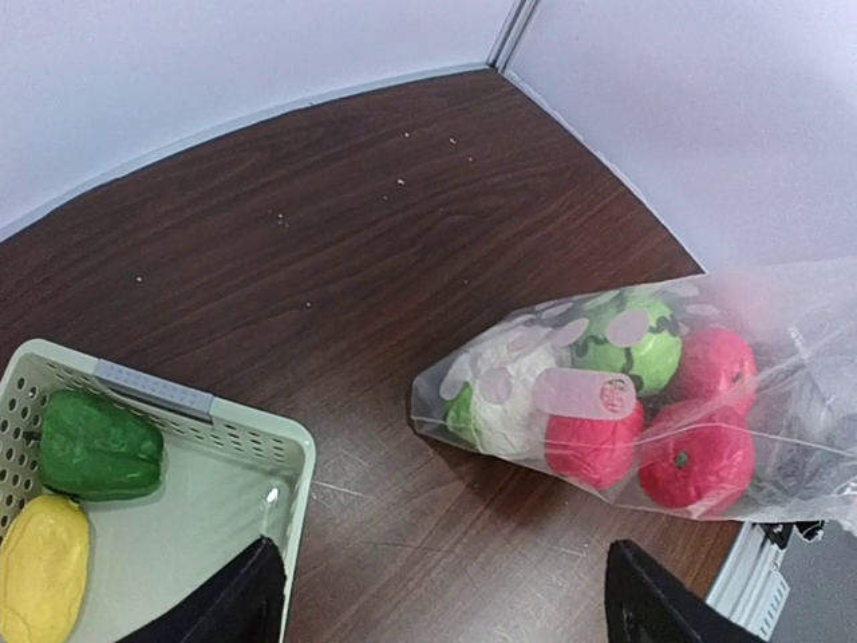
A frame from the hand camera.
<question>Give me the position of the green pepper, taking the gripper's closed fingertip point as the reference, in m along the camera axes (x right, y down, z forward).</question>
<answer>(-0.203, 0.016, 0.116)</answer>
